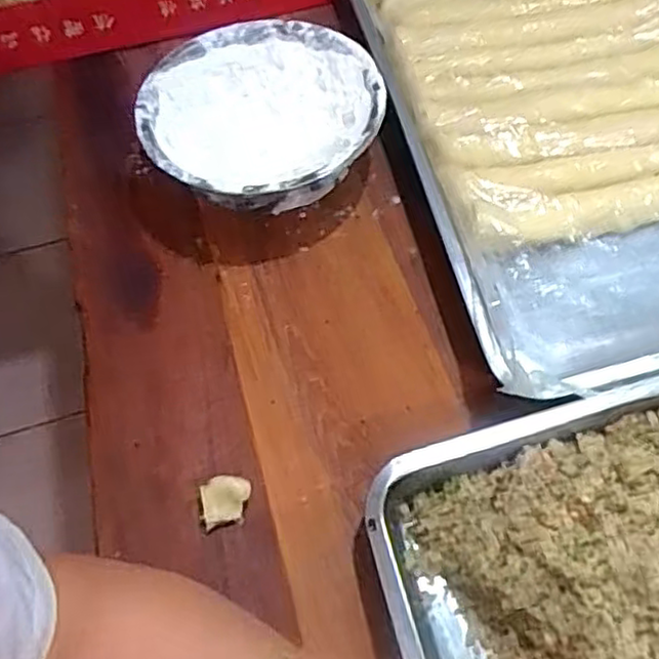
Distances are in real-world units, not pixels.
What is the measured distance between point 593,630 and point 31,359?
3.740ft

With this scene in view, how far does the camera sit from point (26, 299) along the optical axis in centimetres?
141.1

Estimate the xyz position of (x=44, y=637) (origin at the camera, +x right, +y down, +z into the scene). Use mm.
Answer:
(-128, 136, 342)

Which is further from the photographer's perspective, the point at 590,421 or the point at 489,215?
the point at 489,215

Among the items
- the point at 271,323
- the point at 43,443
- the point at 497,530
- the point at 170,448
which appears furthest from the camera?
the point at 43,443

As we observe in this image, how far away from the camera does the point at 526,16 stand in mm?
723

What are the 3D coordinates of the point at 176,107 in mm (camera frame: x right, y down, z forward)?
(-148, -215, 641)

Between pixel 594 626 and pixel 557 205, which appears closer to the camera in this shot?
pixel 594 626

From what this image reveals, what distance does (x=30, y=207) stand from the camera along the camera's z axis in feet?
4.852

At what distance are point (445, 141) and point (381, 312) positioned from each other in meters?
0.178

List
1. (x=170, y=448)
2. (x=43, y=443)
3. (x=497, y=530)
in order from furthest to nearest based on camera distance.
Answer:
(x=43, y=443)
(x=170, y=448)
(x=497, y=530)

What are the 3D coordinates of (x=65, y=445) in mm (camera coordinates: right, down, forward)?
(-465, 195, 1273)

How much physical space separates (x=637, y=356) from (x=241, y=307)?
32.2 cm

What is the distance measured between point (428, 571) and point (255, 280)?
0.278 meters

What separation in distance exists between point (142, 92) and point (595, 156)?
1.417 feet

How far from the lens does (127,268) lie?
2.077ft

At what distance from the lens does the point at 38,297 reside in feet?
4.621

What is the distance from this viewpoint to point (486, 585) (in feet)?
1.464

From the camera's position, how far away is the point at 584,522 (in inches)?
17.31

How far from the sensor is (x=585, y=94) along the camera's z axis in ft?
2.149

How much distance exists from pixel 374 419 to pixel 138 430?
18.1cm

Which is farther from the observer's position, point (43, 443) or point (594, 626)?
point (43, 443)

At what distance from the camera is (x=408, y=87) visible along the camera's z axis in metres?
0.664
